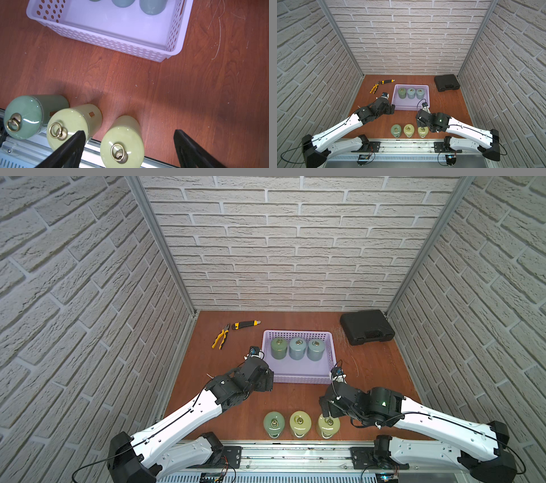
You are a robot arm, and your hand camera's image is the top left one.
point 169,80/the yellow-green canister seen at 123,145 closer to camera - The yellow-green canister seen at 123,145
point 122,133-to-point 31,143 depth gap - 9.7 cm
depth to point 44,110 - 18.8 cm
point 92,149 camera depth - 24.6 cm
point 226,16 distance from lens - 26.2 cm
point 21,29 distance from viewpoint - 29.2 cm
